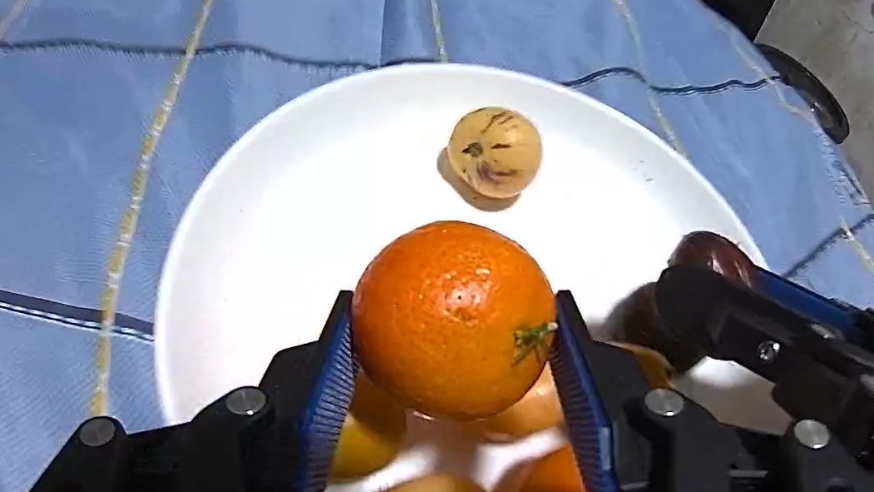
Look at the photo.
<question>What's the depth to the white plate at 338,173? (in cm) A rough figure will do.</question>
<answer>21 cm.</answer>
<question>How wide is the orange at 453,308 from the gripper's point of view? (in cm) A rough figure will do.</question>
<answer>4 cm.</answer>
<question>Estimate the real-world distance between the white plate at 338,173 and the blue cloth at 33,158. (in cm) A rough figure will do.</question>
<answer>16 cm.</answer>
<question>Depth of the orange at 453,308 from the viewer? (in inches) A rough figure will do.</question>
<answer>4 in.</answer>
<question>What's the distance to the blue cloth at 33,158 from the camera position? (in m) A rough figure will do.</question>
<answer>0.19 m.</answer>
